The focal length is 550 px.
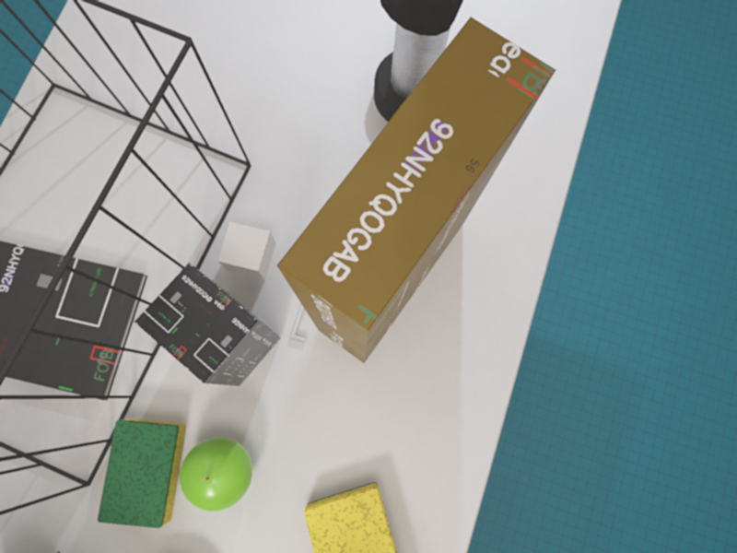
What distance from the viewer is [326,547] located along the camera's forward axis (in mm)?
498

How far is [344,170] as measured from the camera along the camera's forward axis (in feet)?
1.992

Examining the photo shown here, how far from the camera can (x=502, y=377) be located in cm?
56.2

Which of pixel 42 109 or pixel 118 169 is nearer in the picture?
pixel 118 169

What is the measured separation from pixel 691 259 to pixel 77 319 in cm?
136.9

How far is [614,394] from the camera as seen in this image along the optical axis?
4.240 feet

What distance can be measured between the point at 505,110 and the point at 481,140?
0.023 meters

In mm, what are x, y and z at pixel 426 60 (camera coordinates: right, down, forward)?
(55, -204, 518)

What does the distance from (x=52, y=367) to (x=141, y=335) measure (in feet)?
0.288

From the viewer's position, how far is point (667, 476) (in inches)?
49.40

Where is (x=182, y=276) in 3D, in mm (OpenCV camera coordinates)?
(-150, 0, 444)

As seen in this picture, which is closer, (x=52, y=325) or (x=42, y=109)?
(x=52, y=325)

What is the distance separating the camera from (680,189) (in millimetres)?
1405

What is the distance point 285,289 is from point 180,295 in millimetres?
151

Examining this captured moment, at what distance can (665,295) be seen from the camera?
4.414 feet

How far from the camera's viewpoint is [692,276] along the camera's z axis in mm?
1357

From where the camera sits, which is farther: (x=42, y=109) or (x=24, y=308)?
(x=42, y=109)

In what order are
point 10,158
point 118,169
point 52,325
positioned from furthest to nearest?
point 10,158 → point 52,325 → point 118,169

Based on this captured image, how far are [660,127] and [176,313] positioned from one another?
142.8 cm

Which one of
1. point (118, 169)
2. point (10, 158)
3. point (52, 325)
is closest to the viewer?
point (118, 169)

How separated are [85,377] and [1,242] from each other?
0.564ft

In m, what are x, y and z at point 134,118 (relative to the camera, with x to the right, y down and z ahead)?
(-0.262, -0.176, 0.612)

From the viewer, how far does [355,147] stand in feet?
2.013
